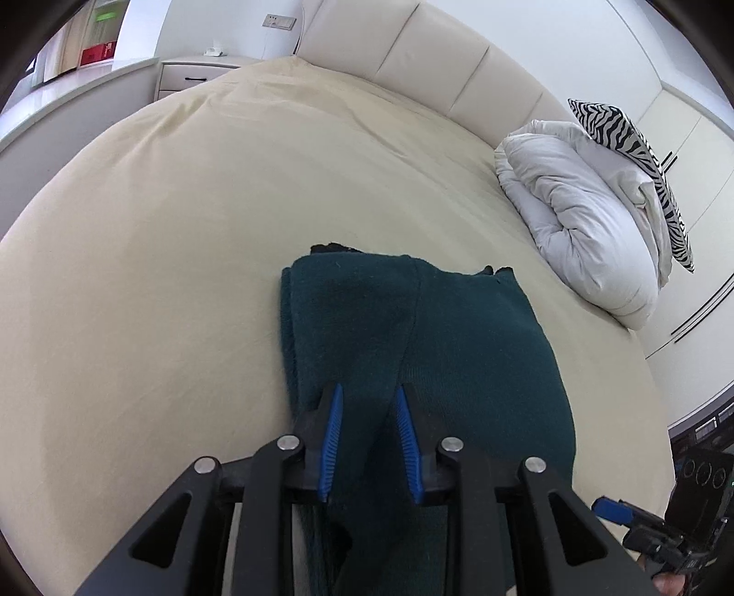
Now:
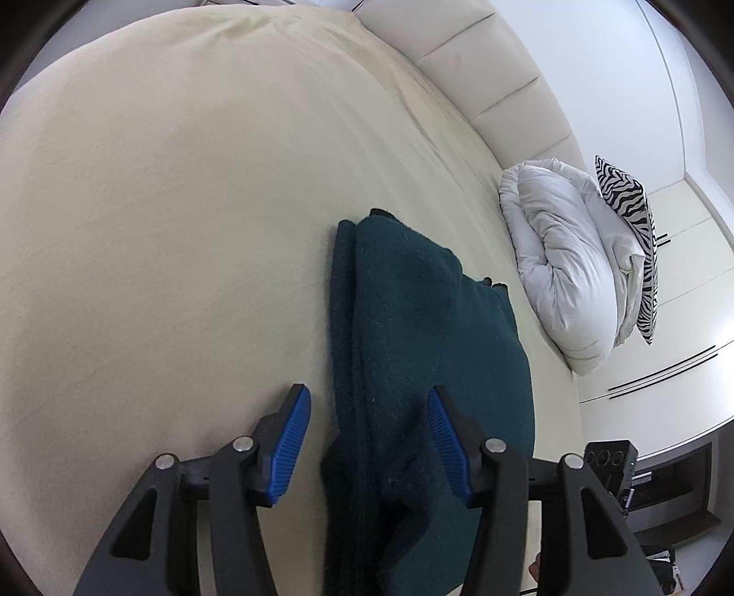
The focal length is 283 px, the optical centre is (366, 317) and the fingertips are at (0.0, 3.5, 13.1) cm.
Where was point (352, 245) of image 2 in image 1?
[289, 291]
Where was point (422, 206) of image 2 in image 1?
[387, 218]
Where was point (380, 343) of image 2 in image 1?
[309, 380]
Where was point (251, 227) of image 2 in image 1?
[200, 303]
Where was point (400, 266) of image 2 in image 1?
[333, 296]
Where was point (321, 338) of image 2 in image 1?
[279, 381]
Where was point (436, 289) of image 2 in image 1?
[385, 305]
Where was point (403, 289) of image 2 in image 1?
[339, 319]
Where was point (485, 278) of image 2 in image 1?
[485, 268]
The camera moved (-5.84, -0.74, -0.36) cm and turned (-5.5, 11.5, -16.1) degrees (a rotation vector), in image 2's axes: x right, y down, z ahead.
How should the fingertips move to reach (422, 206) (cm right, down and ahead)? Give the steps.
Match in image 1: (387, 218)
Lens distortion: small
Corrected for the turn = (387, 218) rotated by (5.5, -11.5, 16.1) degrees = (362, 189)
Disparity in x = 362 − 422 = -60 px
Pixels from centre = 362 − 366 = -4 px
Depth = (focal length × move right − pixels from centre × move ahead) ÷ disparity = (283 × (-5.84) − (-4) × (-0.36)) ÷ (-60) = (-1652.72 − 1.44) ÷ (-60) = -1654.16 ÷ (-60) = 27.6 cm
Right of the camera ≈ 5.8 cm
Down from the camera ≈ -11.6 cm
From the fingertips = (right, down, depth) − fingertips = (5.8, -11.6, 27.6) − (0.0, 3.5, 13.1) = (5.8, -15.1, 14.5) cm
Between the fingers? no
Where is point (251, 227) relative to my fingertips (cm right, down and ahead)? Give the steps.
Match in image 1: (200, 303)
Lens distortion: too large to triangulate
Depth by eye ≈ 12.4 cm
Right of the camera ≈ -5.6 cm
Down from the camera ≈ -4.4 cm
From the fingertips = (right, down, depth) − fingertips = (-5.6, -4.4, 12.4) − (0.0, 3.5, 13.1) = (-5.6, -7.9, -0.7) cm
Between the fingers? no
